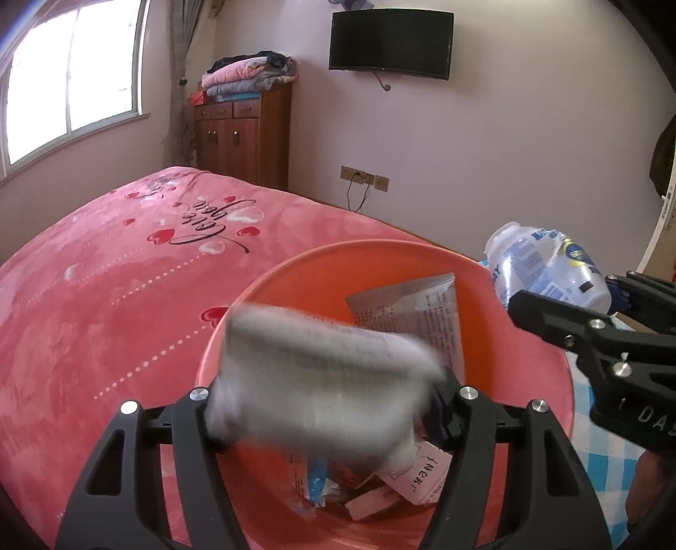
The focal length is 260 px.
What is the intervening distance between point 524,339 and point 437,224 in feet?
4.792

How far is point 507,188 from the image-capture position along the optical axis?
3.656ft

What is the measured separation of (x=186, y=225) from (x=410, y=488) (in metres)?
0.763

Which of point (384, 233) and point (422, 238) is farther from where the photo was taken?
point (422, 238)

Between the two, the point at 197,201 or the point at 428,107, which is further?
the point at 428,107

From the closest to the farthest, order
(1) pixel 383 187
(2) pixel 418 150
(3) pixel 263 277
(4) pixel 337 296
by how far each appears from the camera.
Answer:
(3) pixel 263 277 → (4) pixel 337 296 → (2) pixel 418 150 → (1) pixel 383 187

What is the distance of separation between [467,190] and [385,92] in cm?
73.9

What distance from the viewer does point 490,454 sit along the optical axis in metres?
0.046

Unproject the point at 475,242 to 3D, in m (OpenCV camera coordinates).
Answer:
(0.848, -0.204, 1.382)

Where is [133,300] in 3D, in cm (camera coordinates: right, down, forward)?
(-41.2, 4.8, 41.5)

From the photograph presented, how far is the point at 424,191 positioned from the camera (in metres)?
1.418

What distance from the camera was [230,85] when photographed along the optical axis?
130.1cm

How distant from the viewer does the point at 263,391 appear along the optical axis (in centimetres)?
7.7

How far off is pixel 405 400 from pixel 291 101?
200.4 centimetres

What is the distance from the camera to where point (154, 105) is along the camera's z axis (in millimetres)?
1509

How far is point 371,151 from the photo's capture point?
4.832ft

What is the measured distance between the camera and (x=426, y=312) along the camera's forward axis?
19.6 centimetres

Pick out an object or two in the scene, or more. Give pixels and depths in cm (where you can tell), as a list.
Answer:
- orange basin (380,250): 20.9 cm
- pink bed (106,275)
- silver pouch (406,313): 20.4 cm
